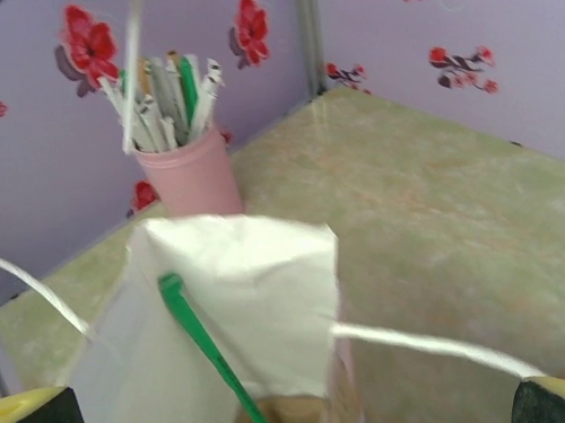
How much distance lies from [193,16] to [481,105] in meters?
0.460

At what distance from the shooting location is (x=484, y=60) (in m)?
0.620

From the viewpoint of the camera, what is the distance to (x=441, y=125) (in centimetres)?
71.7

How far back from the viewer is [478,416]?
0.390m

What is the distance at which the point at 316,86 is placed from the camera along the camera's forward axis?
895 millimetres

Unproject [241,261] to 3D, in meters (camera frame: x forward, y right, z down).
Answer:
(0.261, -0.024, 0.030)

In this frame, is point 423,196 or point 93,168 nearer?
point 423,196

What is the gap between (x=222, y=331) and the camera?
1.072 ft

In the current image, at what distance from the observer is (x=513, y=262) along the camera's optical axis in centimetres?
50.4

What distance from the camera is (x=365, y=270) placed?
535 millimetres

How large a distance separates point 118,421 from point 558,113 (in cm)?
62.3

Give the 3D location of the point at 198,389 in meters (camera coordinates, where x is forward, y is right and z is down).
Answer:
(0.316, -0.062, 0.130)

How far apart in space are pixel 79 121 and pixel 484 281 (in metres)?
0.582

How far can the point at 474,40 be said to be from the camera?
0.615 m

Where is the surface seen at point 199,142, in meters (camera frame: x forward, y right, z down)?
(0.522, -0.097, -0.081)

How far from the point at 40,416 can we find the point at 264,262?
18.0cm

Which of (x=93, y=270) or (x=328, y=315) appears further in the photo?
(x=93, y=270)

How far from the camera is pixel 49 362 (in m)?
0.519

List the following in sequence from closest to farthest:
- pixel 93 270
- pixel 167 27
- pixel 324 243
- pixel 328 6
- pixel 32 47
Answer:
1. pixel 324 243
2. pixel 32 47
3. pixel 93 270
4. pixel 167 27
5. pixel 328 6

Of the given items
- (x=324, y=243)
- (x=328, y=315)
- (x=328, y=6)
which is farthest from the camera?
(x=328, y=6)

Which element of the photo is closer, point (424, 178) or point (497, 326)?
point (497, 326)

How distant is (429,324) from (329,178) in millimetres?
281

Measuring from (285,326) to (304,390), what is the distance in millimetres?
113
